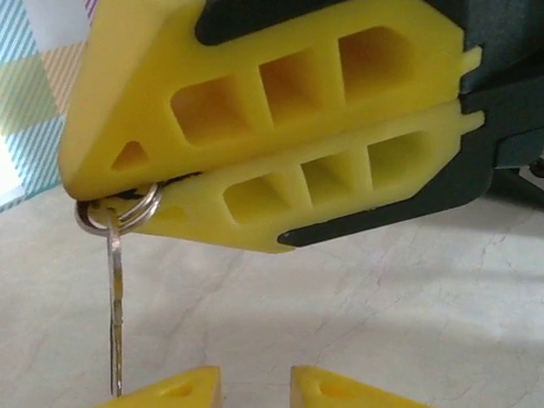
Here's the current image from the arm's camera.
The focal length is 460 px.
How far away from the viewer does pixel 508,223 sit? In centimeters, please. A rough figure will do. Around 49 centimetres
How far does the camera sit from pixel 542,130? In centimeters, please. A rough figure will do. Around 8 centimetres
What's the distance from my viewpoint to pixel 299,336? In centimeters, please. A rough figure will do. Around 37 centimetres
